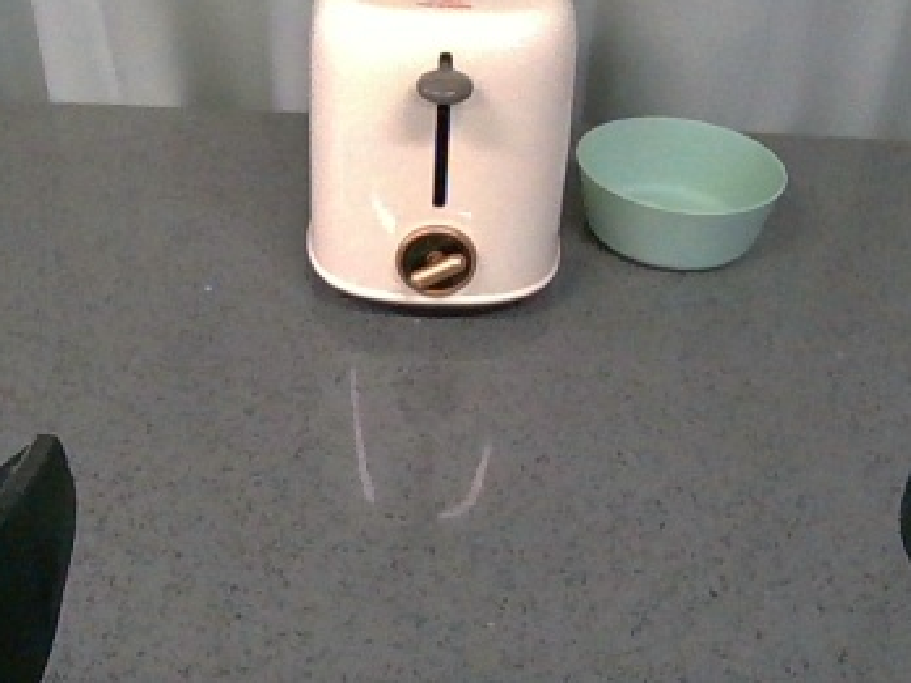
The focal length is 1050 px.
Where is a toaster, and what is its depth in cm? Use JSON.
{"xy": [443, 77], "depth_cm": 44.8}
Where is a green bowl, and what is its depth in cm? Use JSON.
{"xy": [653, 179], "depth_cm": 67.1}
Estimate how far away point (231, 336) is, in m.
0.534
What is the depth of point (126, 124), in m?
0.757
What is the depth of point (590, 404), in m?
0.492
